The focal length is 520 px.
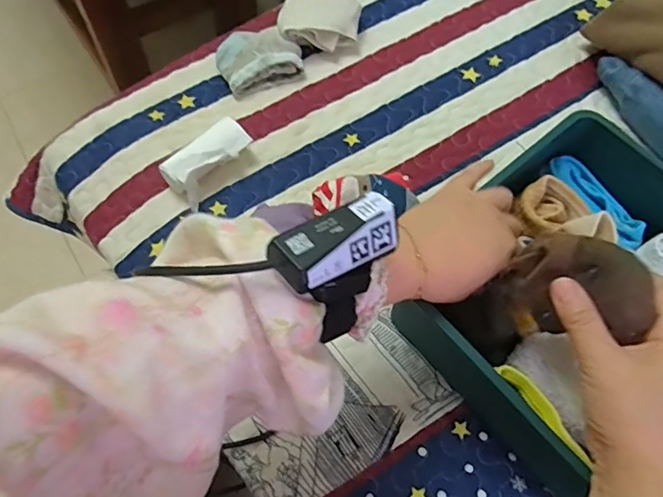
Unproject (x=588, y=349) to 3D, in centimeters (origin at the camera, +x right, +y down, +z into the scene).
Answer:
(15.4, 6.1, 31.8)

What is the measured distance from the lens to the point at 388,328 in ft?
1.565

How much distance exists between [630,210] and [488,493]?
273mm

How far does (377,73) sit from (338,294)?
39.6cm

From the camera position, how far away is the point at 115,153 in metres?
0.571

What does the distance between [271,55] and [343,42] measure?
0.304 feet

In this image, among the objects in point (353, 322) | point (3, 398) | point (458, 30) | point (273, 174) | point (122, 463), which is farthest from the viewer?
point (458, 30)

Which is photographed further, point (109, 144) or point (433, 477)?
point (109, 144)

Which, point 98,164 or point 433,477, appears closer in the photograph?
point 433,477

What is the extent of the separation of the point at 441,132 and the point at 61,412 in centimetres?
47.1

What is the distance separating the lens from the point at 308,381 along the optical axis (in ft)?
0.927

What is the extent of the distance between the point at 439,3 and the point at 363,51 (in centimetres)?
13.4

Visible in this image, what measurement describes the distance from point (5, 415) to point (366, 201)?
190 millimetres

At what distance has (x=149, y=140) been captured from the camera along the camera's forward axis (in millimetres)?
573

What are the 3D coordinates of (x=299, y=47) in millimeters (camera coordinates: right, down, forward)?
(-38, -231, 608)

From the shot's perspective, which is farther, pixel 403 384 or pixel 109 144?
pixel 109 144

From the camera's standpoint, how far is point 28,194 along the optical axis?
2.026 feet

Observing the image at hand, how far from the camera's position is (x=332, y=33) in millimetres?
600

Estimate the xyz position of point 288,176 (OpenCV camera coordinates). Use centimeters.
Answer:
(-4.5, -7.5, 54.8)

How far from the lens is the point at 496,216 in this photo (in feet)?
1.290

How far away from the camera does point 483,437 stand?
1.430 ft

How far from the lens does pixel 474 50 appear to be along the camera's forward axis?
0.630m

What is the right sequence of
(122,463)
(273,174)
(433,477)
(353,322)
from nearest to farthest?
1. (122,463)
2. (353,322)
3. (433,477)
4. (273,174)
